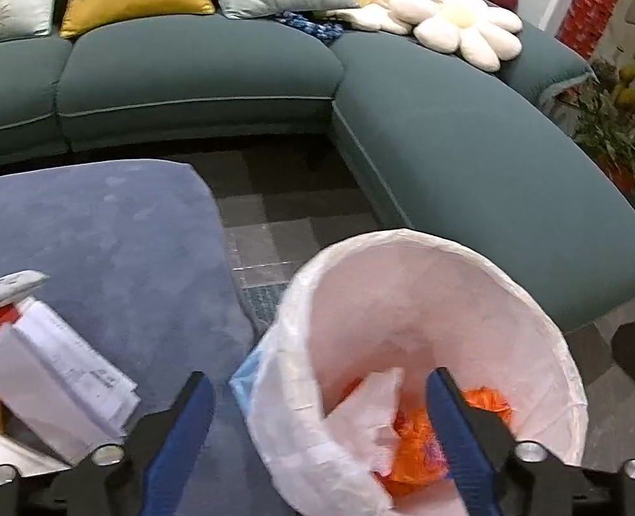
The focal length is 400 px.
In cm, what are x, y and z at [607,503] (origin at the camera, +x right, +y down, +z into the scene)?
(6.6, 5.5, 5.8)

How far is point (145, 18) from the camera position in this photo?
864 millimetres

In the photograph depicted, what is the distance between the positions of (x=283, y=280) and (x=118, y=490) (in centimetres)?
87.6

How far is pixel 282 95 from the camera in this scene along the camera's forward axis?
2.949 feet

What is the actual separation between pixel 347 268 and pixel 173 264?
0.169 meters

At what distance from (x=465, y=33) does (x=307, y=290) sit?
132.4 centimetres

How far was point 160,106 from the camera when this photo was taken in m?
0.797

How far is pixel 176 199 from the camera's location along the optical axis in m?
0.417

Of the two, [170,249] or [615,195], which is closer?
[170,249]

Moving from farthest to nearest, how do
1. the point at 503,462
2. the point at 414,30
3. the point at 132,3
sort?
the point at 414,30 > the point at 132,3 > the point at 503,462

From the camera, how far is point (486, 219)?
24.34 inches

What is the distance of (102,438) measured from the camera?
0.199 m

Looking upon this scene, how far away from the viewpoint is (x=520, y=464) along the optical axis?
0.069 metres

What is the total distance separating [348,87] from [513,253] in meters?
0.576

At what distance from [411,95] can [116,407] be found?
854mm

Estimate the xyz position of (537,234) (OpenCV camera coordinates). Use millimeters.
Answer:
(391, -44, 628)

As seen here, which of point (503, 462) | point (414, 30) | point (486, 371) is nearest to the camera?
point (503, 462)

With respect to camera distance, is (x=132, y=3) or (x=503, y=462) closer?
(x=503, y=462)

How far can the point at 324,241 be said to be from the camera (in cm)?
105.5

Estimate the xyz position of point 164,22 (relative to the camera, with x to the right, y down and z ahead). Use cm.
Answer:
(-39.8, -61.7, 85.0)

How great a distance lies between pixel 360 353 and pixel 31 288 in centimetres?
32.8

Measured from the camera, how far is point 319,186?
1.196 metres

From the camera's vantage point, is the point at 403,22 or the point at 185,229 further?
the point at 403,22
